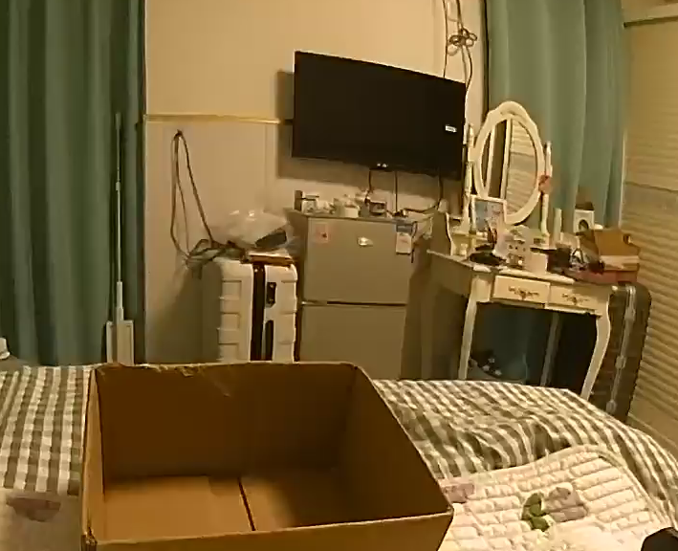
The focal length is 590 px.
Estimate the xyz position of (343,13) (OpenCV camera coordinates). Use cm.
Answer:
(8.9, -110.9, 232.6)

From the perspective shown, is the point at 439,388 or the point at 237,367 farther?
the point at 439,388

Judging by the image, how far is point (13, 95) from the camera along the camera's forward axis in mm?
2000

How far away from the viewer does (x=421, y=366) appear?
2.494 metres

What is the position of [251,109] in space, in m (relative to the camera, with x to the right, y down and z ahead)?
(-0.309, -0.668, 2.274)

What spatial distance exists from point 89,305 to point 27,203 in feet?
1.627

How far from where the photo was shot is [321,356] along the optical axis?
82.03 inches

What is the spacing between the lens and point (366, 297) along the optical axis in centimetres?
210.6

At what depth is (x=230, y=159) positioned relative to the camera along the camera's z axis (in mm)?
2266

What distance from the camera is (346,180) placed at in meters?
2.393

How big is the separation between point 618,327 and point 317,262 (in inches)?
54.26

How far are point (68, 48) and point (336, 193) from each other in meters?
1.208

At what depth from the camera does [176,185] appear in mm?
2222

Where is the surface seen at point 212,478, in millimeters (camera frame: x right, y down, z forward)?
(-106, 172, 470)

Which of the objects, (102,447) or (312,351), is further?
(312,351)

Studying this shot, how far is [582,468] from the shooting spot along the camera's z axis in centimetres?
54.8

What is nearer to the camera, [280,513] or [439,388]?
[280,513]

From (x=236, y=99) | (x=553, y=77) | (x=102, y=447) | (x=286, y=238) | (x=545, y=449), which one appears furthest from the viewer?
(x=553, y=77)

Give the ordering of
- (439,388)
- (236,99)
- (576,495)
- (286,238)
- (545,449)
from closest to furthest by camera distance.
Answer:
(576,495), (545,449), (439,388), (286,238), (236,99)

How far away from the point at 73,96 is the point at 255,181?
798mm

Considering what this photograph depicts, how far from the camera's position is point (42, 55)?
2.011 m

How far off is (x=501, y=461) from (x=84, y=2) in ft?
7.478

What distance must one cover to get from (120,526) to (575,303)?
2203 millimetres
